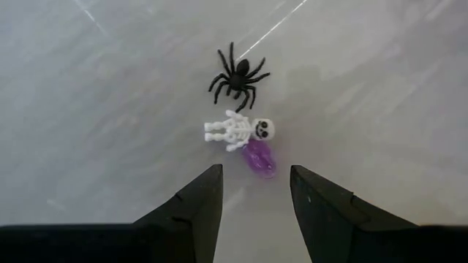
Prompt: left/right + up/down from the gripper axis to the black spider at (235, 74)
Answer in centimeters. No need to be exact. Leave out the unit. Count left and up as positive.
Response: (1, 4)

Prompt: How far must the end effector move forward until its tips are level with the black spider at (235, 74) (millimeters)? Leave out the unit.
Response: 28

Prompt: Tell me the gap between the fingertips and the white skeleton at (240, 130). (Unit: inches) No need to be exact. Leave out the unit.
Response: 1

